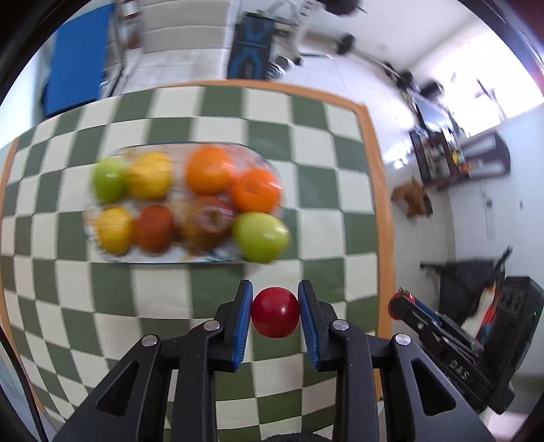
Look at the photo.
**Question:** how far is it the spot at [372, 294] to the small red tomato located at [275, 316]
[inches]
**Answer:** 11.6 inches

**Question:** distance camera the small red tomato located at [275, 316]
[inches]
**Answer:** 4.2 inches

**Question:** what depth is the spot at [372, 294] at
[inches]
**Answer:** 13.1 inches

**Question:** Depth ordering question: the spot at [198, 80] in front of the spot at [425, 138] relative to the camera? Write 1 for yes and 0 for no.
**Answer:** 1

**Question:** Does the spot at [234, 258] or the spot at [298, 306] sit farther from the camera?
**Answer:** The spot at [234, 258]

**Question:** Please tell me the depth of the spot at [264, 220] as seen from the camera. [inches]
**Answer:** 8.6 inches

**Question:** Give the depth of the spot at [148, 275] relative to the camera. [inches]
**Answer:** 9.4 inches

